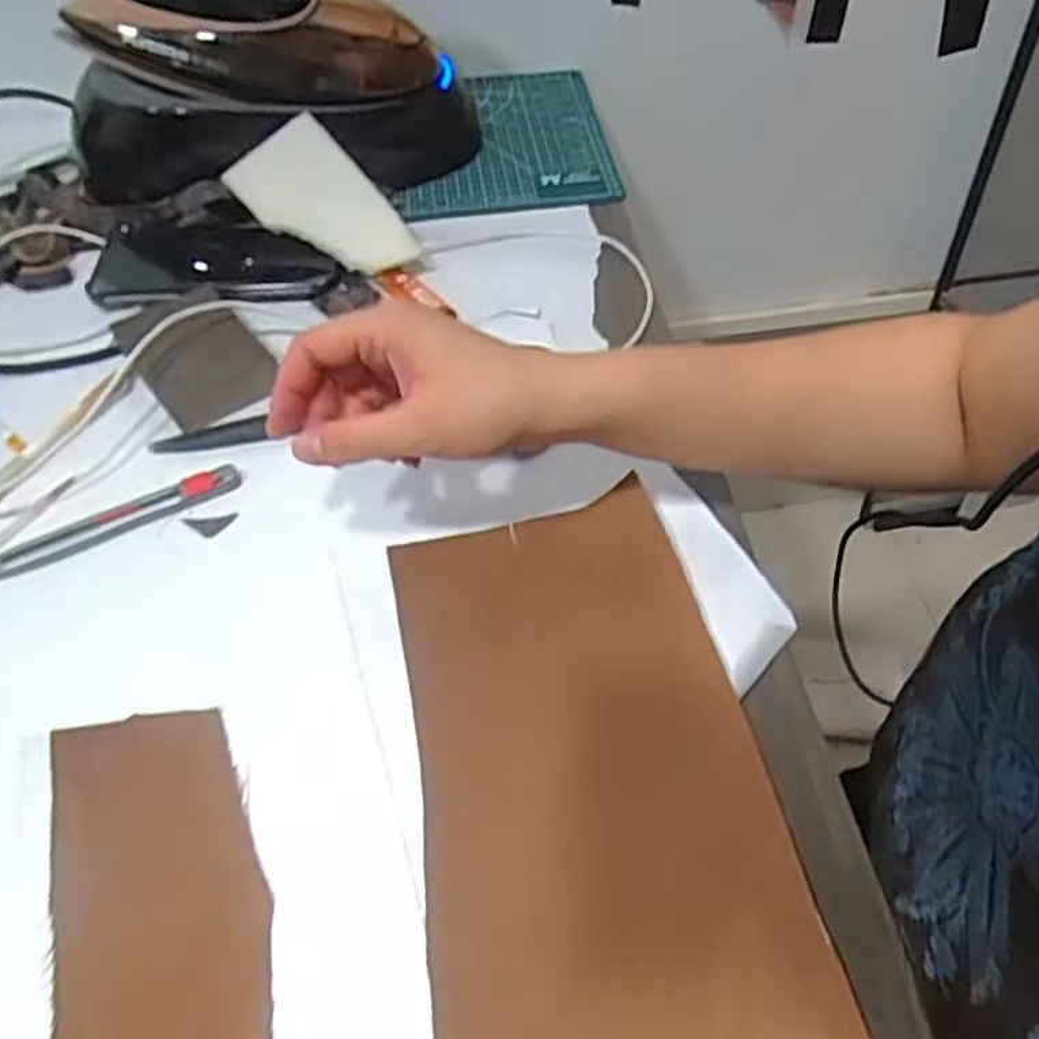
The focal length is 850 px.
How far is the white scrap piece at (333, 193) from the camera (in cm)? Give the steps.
Opposite edges: (277, 130), (401, 267)
Real size ~ 13.7 cm
Size in pixels = sqrt((401 - 277)**2 + (267 - 130)**2) = 185 px
Distance from the camera = focal length * real size / size in pixels = 850 * 13.7 / 185 = 62.9 cm
